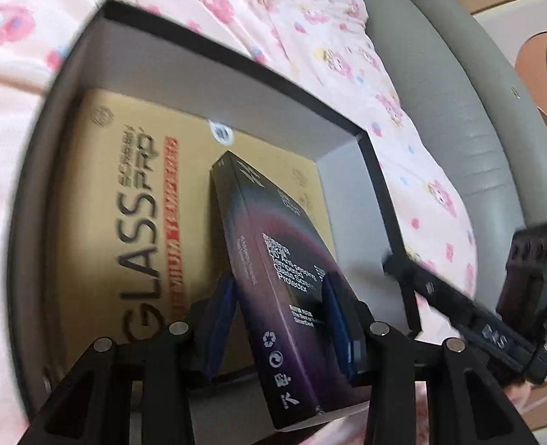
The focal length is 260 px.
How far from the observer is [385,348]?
0.224ft

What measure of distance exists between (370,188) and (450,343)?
0.23 m

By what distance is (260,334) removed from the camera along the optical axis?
0.10 m

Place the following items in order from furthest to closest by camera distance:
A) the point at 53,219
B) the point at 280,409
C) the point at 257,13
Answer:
the point at 257,13 > the point at 53,219 > the point at 280,409

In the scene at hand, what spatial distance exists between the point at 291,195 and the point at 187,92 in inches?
5.78

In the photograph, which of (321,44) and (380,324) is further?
(321,44)

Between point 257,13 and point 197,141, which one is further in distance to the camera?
point 257,13

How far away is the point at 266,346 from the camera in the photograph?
0.300ft

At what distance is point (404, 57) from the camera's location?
68.4 cm

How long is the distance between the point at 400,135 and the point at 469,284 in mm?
339

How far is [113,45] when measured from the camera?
0.12 m

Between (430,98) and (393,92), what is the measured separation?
169mm

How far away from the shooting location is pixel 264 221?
140mm

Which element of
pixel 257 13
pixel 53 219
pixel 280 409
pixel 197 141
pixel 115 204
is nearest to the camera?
pixel 280 409

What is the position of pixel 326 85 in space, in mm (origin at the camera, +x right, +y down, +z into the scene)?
(90, -232, 398)

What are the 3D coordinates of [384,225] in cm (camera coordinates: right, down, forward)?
(11.8, 0.4, 26.2)

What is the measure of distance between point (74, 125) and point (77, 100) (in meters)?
0.02

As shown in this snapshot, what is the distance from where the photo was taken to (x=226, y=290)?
0.346ft

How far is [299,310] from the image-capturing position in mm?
103

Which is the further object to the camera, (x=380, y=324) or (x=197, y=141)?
(x=197, y=141)

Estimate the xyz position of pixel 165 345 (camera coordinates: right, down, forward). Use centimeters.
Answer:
(-3.3, 3.8, 7.1)

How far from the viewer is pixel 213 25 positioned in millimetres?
270

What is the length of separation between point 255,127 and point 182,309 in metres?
0.18
